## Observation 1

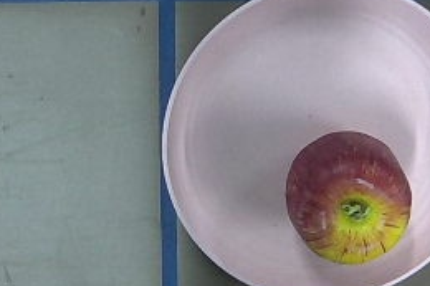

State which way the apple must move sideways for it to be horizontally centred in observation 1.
left

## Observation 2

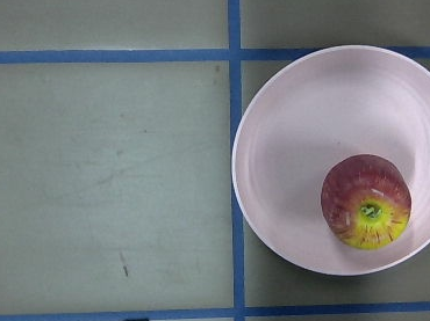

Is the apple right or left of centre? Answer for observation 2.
right

